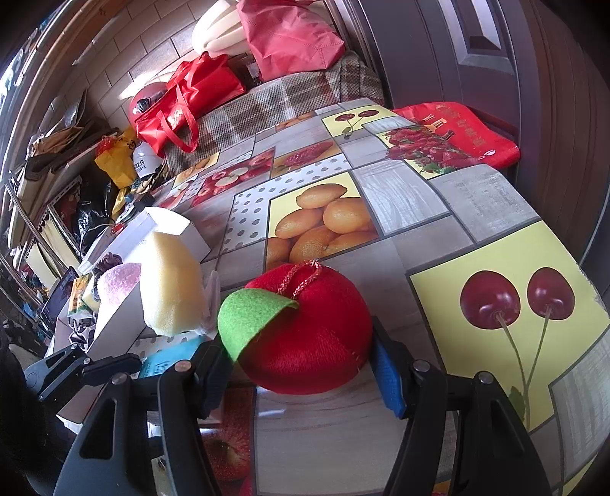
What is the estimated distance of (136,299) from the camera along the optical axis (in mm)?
184

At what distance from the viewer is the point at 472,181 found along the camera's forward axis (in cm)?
15.5

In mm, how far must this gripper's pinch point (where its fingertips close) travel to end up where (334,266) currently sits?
53

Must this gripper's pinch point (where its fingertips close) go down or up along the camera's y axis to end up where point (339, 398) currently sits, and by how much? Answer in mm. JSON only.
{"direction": "down", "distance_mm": 34}

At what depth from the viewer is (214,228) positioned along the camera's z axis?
0.279 metres

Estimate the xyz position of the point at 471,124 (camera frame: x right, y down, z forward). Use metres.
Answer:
(0.403, -0.319, 0.380)

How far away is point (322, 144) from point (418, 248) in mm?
255

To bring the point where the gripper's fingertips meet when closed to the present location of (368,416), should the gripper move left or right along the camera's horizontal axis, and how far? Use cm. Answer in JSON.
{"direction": "right", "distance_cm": 3.0}

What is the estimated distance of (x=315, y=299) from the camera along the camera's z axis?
93mm

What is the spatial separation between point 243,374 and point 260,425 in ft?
0.118

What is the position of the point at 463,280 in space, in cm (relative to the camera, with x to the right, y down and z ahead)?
(9.6, 1.3, 11.5)

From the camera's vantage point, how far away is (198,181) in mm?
459

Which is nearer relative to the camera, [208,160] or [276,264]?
[276,264]

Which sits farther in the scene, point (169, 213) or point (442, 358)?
point (169, 213)

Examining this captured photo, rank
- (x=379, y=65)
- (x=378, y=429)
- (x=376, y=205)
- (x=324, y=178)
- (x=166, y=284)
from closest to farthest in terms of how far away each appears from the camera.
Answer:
(x=378, y=429), (x=166, y=284), (x=376, y=205), (x=324, y=178), (x=379, y=65)

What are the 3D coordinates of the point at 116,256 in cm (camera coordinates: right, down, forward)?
(-24.0, -0.4, 23.4)

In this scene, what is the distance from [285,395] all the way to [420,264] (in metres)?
0.113

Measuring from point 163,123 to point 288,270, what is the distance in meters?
0.778

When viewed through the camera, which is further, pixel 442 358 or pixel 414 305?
pixel 414 305

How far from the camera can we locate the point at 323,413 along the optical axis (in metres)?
0.100

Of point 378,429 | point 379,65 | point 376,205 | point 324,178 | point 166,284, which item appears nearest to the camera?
point 378,429

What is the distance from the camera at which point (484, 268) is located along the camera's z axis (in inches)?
4.42

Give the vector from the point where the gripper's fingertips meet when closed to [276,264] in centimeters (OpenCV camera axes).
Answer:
(-2.1, -3.2, 6.2)

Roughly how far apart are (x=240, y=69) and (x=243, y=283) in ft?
2.671

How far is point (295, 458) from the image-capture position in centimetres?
8.6

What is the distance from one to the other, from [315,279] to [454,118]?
0.603 meters

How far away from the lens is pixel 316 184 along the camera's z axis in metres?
0.253
